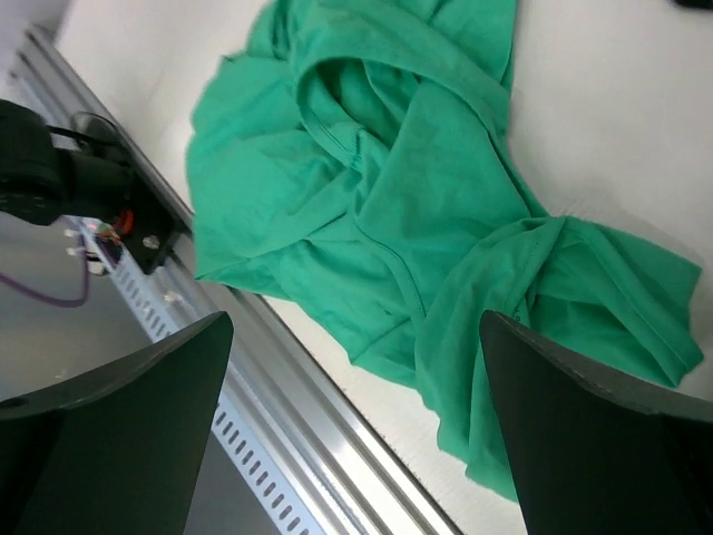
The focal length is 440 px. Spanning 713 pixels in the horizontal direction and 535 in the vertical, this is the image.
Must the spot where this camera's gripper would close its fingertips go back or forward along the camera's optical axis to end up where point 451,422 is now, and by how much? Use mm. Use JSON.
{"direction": "forward", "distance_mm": 92}

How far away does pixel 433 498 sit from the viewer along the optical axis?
0.30 m

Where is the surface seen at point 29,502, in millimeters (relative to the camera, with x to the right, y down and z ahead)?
(-48, 33, 63)

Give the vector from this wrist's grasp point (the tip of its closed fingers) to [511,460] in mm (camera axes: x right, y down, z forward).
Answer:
(45, 36, -26)

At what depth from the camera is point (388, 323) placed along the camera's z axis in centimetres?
28.8

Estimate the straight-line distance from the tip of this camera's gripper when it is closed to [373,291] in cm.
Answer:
13.3

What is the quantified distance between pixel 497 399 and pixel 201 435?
90 mm

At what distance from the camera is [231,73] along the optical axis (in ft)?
1.09

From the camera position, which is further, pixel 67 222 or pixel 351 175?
pixel 67 222

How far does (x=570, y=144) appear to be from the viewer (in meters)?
0.26

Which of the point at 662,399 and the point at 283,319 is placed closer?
the point at 662,399

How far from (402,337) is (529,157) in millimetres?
138

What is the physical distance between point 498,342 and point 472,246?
131mm

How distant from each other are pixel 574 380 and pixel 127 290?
1.551 feet

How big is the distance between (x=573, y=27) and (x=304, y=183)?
19.1 centimetres

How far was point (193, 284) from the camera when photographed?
0.41 m

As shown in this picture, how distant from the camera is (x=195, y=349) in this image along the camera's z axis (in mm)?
119

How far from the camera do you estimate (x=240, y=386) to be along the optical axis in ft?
1.26

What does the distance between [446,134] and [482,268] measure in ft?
0.26

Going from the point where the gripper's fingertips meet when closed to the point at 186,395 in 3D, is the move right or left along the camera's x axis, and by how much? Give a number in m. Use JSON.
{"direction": "left", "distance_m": 0.043}

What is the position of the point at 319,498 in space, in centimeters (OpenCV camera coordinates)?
(-3.0, 17.8, 34.1)

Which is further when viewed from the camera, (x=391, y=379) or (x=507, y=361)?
(x=391, y=379)

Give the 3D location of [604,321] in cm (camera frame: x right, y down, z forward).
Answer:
(13.5, 2.6, 23.6)

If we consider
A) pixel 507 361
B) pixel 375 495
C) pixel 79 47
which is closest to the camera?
pixel 507 361

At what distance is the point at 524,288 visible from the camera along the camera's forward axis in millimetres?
232

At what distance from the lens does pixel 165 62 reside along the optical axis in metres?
0.44

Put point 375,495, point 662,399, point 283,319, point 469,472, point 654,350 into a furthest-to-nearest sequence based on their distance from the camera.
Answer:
point 283,319, point 375,495, point 469,472, point 654,350, point 662,399
